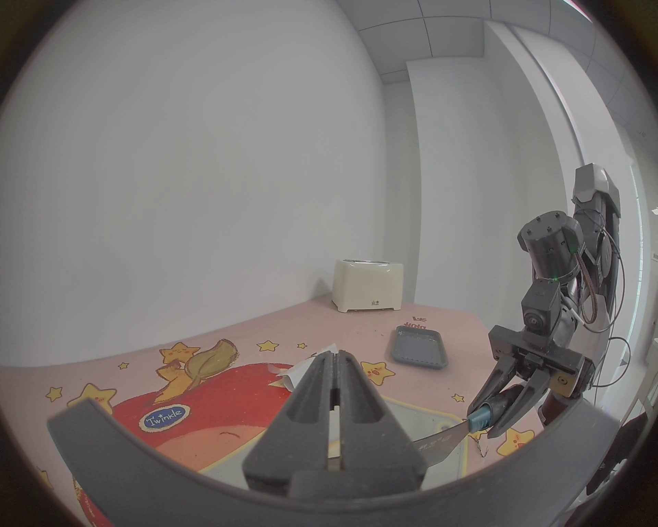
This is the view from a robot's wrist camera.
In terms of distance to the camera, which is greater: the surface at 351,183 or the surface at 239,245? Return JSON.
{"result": "surface at 351,183"}

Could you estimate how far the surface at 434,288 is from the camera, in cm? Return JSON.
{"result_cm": 121.6}

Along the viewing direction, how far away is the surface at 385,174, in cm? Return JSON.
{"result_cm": 135.3}

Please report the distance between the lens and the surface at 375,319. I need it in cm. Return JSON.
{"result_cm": 49.2}

